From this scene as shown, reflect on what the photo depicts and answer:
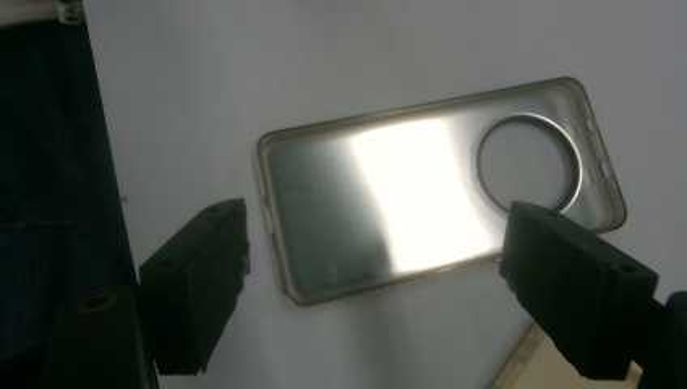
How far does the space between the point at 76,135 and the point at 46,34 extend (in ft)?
0.190

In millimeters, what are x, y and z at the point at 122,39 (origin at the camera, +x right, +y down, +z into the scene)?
(-108, -76, 171)

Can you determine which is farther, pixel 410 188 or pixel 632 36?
pixel 632 36

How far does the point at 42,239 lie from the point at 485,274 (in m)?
0.232

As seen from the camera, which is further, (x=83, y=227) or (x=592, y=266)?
(x=83, y=227)

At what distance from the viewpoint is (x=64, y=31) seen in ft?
0.665

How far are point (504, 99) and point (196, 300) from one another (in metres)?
0.179

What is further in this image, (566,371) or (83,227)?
(83,227)

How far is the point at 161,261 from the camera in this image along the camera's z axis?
67mm

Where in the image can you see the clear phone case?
(438,187)

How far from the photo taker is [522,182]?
0.180 metres

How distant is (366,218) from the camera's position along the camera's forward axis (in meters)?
0.169

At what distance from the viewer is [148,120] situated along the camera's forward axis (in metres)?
0.167

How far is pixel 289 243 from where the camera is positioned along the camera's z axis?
0.539 ft

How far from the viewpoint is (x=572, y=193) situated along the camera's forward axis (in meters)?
0.180

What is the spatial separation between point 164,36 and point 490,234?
0.619 feet

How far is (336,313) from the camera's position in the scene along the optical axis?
0.529ft

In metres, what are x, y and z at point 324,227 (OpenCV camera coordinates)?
(-0.009, 0.016, 0.167)
